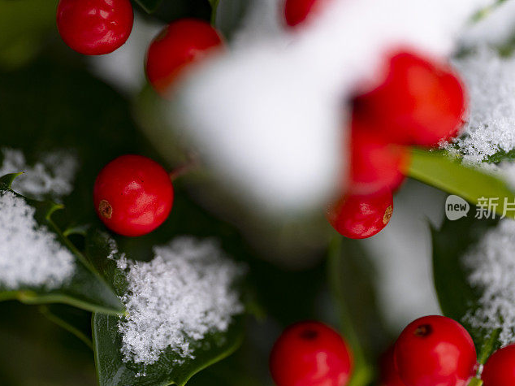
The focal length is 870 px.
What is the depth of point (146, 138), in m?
0.10
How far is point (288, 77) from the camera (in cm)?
7.9
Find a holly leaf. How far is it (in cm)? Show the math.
Location: (169, 361)
Opposite edges: (86, 250), (188, 379)
Size in pixels = √((188 − 86)² + (379 − 250)²) = 164 px
Actual size ≈ 1.7 cm
Distance from the camera = focal length × actual size / size in pixels = 870 × 1.7 / 164 = 9.0 cm
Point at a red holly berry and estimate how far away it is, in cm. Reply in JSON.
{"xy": [414, 101], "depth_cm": 7.3}
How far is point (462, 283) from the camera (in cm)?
10.1
